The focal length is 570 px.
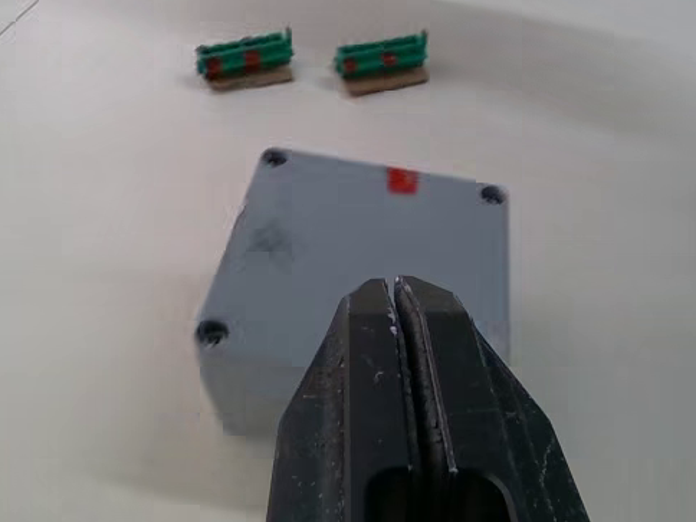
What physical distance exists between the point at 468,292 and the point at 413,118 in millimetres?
141

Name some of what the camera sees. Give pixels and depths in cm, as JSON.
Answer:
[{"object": "lid", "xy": [353, 225], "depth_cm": 15.4}]

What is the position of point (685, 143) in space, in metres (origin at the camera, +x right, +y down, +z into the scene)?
(0.161, -0.056, 0.269)

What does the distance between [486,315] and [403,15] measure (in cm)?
22.8

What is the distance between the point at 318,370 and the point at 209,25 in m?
0.272

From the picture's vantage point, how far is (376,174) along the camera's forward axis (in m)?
0.166

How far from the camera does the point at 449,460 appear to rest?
0.192 ft

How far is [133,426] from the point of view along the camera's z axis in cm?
16.8

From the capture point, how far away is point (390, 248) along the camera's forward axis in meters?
0.150

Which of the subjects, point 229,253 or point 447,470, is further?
point 229,253

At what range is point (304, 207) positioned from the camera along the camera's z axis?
156mm

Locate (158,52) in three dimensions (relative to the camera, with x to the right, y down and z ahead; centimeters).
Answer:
(-9.5, -10.4, 27.9)

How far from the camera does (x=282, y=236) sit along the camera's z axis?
15.0 centimetres

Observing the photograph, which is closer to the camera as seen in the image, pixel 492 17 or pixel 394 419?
pixel 394 419

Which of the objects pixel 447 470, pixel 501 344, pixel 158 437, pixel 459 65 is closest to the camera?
pixel 447 470

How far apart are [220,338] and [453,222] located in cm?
7.0

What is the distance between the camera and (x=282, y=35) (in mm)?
267

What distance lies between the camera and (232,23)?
0.975 ft
